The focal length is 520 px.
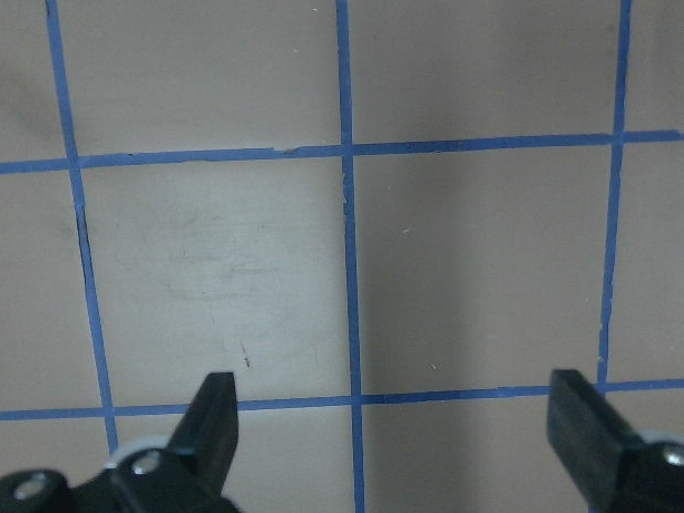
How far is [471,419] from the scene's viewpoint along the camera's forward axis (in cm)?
51.0

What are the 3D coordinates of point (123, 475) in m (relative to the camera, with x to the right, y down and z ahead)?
(-0.040, 0.040, 0.096)

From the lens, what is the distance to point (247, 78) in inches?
17.40

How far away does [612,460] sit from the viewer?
10.7cm

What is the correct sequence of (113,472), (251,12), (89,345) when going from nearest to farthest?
(113,472) < (251,12) < (89,345)

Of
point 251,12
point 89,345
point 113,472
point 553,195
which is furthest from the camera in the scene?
point 89,345

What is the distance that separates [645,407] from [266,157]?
43.8cm

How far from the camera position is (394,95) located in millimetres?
444

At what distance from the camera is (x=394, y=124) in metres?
0.45

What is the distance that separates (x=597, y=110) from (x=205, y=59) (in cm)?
33.9

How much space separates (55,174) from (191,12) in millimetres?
183

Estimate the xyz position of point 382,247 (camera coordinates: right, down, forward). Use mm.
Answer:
(37, -9, 473)

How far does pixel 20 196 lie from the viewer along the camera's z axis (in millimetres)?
464

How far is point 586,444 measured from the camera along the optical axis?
119 millimetres

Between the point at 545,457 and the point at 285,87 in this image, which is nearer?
the point at 285,87

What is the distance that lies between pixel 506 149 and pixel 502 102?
0.04m

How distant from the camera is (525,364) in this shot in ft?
1.63

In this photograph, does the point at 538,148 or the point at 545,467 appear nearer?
the point at 538,148

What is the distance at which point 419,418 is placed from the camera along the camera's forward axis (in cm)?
51.0

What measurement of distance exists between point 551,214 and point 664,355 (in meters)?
0.18

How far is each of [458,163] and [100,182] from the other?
0.31m

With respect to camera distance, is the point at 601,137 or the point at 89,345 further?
the point at 89,345

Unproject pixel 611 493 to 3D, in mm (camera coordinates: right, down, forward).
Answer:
(55, 48, 104)
